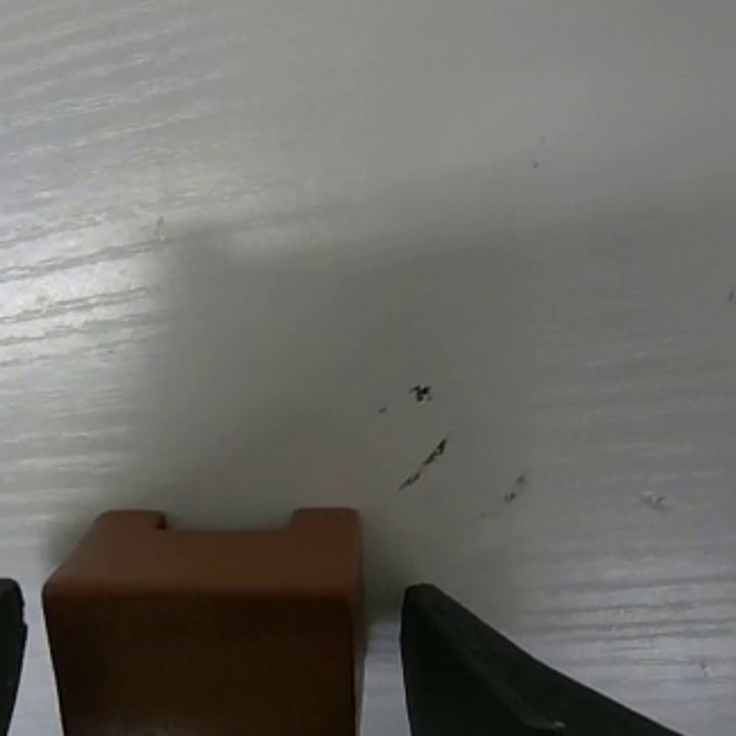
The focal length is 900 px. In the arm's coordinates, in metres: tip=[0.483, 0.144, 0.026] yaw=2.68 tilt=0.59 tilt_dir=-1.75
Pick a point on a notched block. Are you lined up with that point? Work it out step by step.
Notched block: at (206, 632)
Spot straight below the gripper: (208, 602)
Offset right in the picture ≈ 0.006 m
Offset up in the picture ≈ 0.008 m (as if seen from straight overhead; perspective puts the point's pixel below the landing spot)
Picture right, in the arm's axes = (cos(yaw), sin(yaw)) = (cos(2.68), sin(2.68)) = (-0.895, 0.445)
Picture up, in the arm's axes = (-sin(yaw), cos(yaw)) = (-0.445, -0.895)
Move = offset right * picture right + offset up * picture up = 0.006 * (-0.895, 0.445) + 0.008 * (-0.445, -0.895) = (-0.009, -0.004) m
New position = tip + move = (0.483, 0.144) + (-0.009, -0.004) = (0.474, 0.140) m
Length of the move = sqrt((-0.009)^2 + (-0.004)^2) = 0.010 m
Lined up (within 0.02 m)? 0.010 < 0.02, so yes
